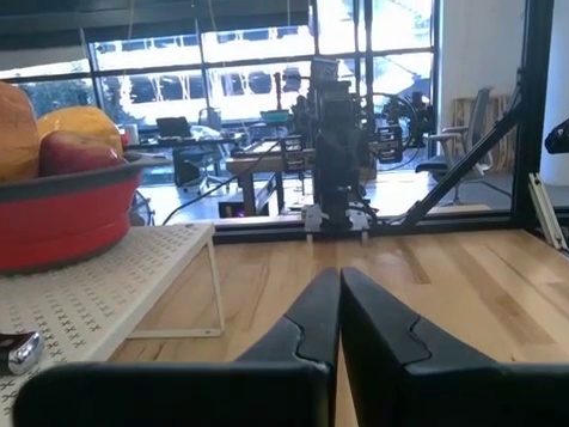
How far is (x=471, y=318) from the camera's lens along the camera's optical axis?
446 mm

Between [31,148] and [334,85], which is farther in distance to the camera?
[334,85]

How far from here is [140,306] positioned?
0.267 m

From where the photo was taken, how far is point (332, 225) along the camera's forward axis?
758 millimetres

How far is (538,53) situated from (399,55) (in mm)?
3356

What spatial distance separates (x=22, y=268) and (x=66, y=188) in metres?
0.081

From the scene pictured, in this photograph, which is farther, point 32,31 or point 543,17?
point 32,31

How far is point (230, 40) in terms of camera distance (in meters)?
3.758

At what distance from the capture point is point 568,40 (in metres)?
3.306

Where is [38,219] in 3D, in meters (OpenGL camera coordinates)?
(-0.186, -0.005, -0.304)

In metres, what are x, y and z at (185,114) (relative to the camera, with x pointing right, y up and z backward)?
(-0.964, 0.977, -3.887)

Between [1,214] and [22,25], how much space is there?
477.7 cm

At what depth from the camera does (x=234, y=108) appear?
379.3 centimetres

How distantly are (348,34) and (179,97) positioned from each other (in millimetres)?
1747

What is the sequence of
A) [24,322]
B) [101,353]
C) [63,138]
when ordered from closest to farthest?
[101,353]
[24,322]
[63,138]

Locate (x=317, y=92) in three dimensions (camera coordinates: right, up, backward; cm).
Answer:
(5.3, 19.3, -61.9)

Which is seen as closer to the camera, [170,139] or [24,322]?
[24,322]

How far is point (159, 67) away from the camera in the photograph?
388.1 centimetres

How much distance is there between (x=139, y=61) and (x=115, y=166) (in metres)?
4.062

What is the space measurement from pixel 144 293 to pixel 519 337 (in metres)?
0.382

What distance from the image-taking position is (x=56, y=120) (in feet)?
1.233

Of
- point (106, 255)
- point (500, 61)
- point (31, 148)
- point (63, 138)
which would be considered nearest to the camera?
point (31, 148)

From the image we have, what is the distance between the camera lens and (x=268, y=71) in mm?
3706
